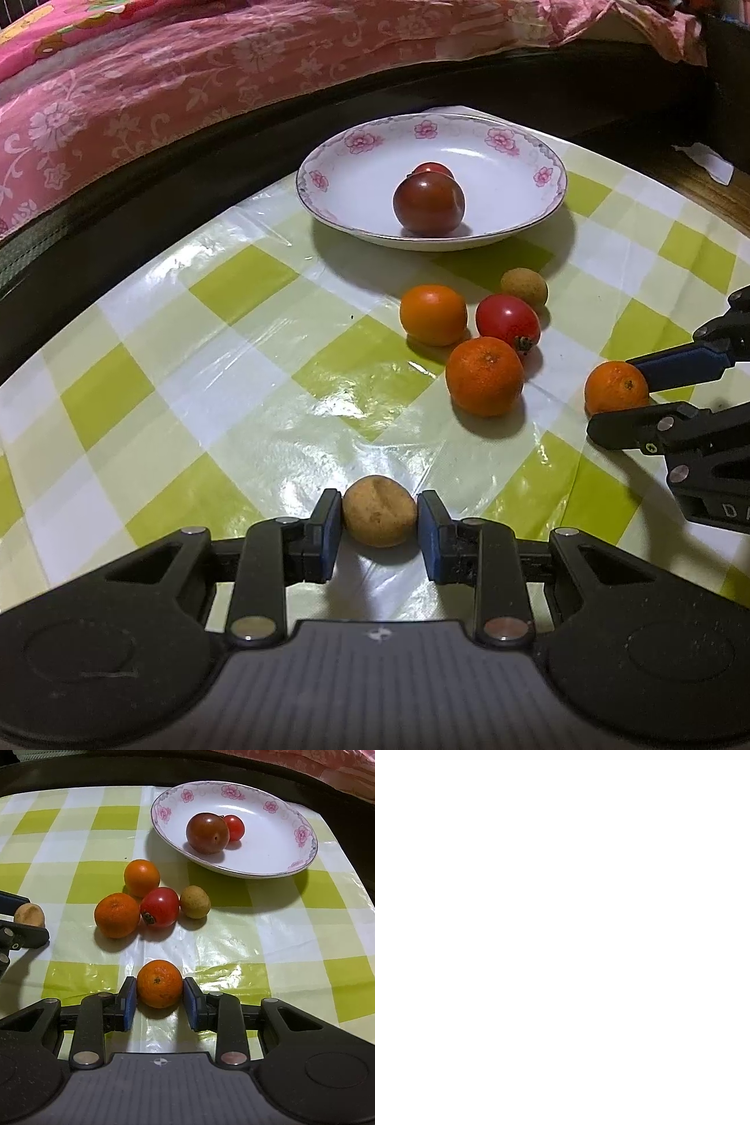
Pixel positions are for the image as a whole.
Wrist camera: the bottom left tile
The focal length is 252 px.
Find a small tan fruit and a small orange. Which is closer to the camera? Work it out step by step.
Small tan fruit: pixel (195, 901), depth ≈ 19.0 cm
Small orange: pixel (159, 982), depth ≈ 13.5 cm
Compare the depths: 13.5 < 19.0
Answer: small orange
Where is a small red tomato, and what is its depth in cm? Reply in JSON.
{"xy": [234, 827], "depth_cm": 23.8}
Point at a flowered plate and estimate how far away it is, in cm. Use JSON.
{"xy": [302, 833], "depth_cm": 24.5}
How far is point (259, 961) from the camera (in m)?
0.182
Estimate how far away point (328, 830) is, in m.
0.291
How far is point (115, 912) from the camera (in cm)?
17.5
